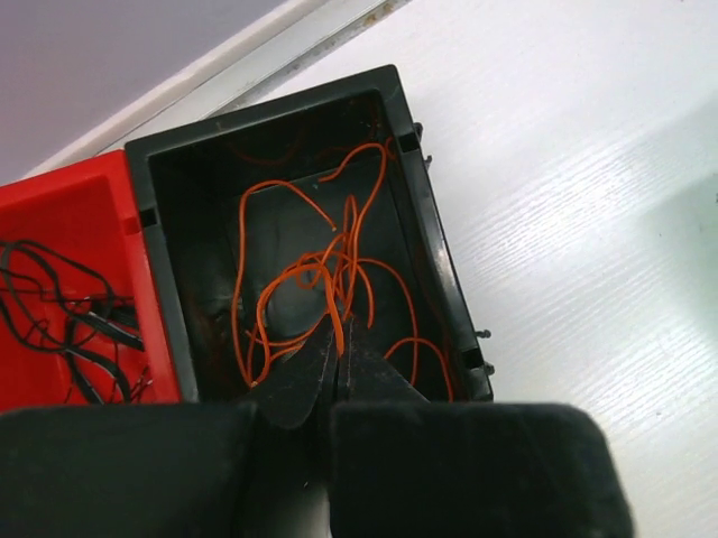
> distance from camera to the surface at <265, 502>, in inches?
about 1.8 in
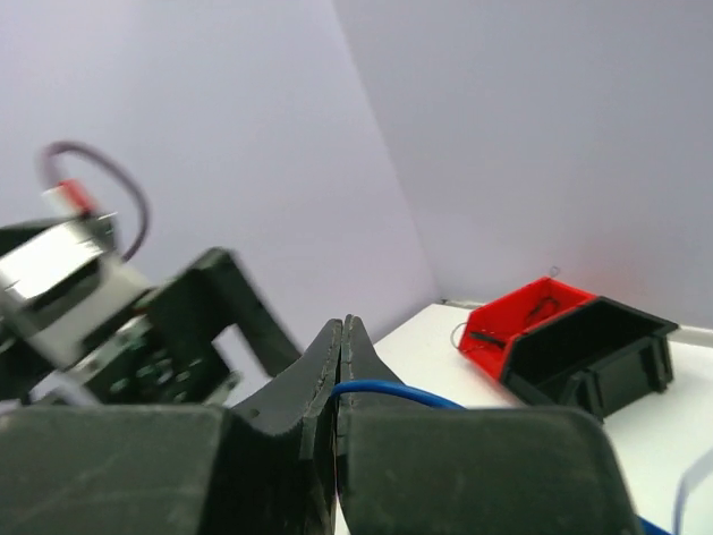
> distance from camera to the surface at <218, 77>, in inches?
about 28.9 in
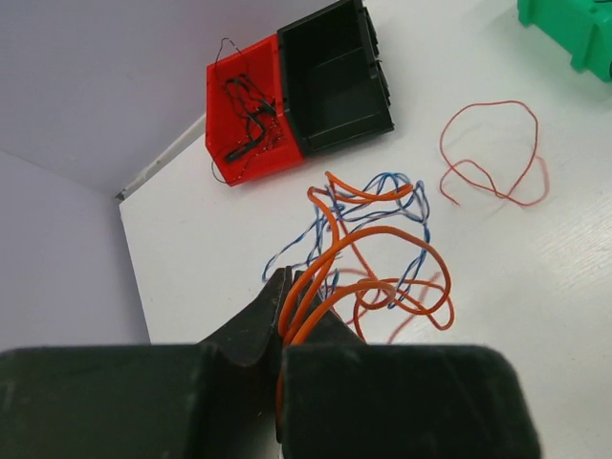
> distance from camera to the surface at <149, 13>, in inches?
about 19.5 in
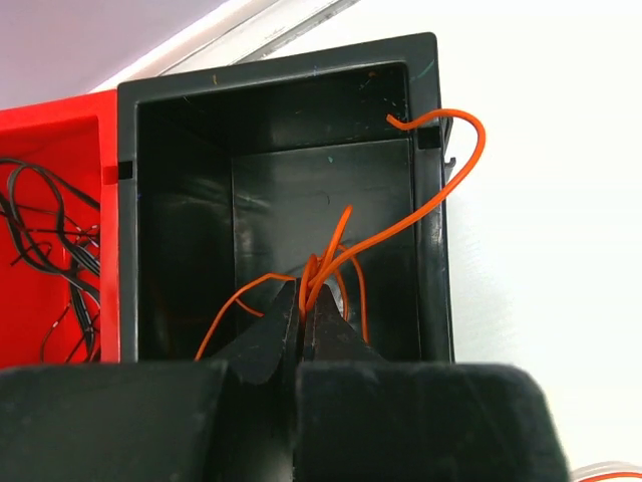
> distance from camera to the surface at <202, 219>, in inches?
about 7.4 in
